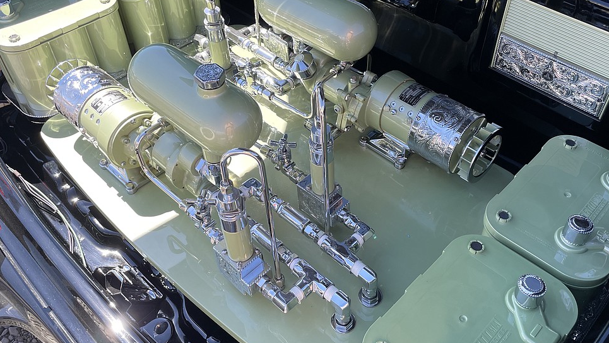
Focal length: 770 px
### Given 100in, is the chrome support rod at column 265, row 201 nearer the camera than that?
yes

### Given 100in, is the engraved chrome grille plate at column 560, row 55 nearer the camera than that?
yes

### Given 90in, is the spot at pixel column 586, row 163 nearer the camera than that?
yes

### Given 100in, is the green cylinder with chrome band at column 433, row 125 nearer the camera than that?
yes

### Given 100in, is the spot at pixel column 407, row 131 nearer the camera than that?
yes

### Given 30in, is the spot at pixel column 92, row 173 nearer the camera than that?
no

